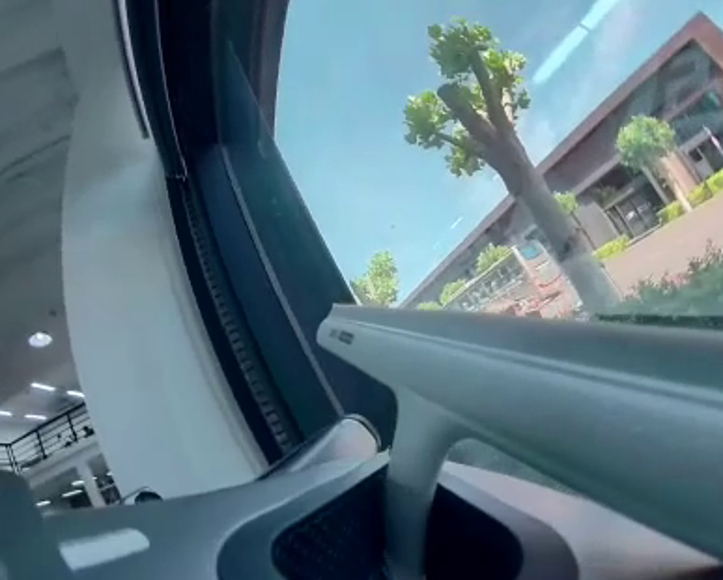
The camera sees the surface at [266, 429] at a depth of 0.36 m.
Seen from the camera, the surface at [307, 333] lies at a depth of 0.42 m.
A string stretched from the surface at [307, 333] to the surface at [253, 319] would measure 0.08 m.
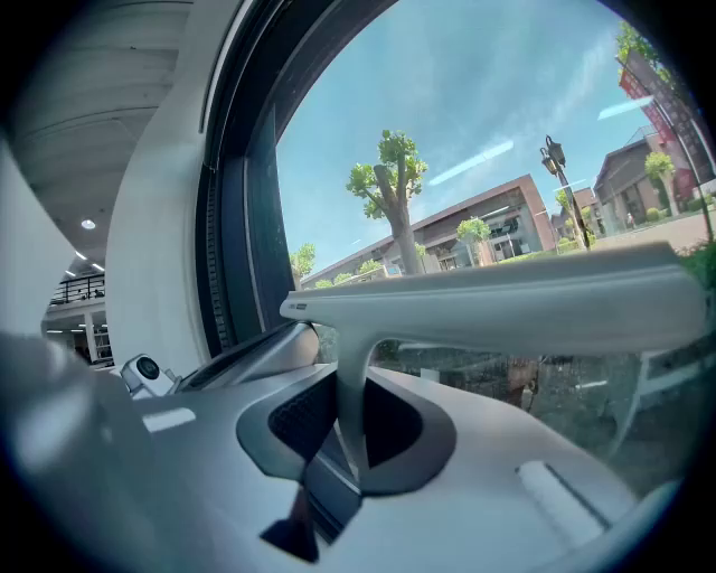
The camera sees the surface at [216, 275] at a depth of 0.29 m.
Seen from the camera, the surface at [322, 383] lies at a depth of 0.08 m.
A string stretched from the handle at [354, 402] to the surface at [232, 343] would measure 0.32 m.
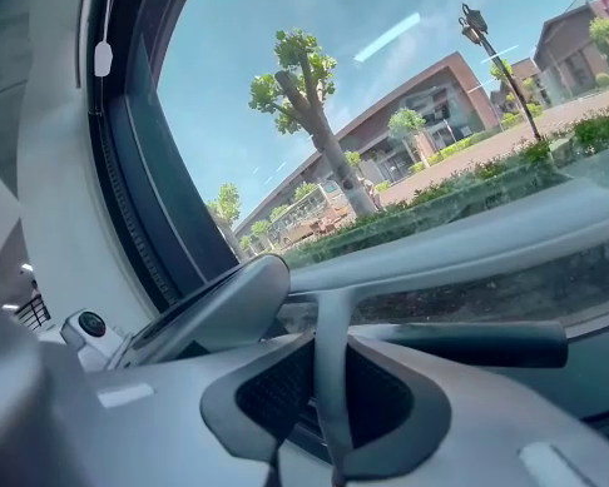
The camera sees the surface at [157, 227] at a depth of 0.39 m.
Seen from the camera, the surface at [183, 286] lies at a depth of 0.39 m.
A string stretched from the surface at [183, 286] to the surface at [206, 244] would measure 0.14 m.
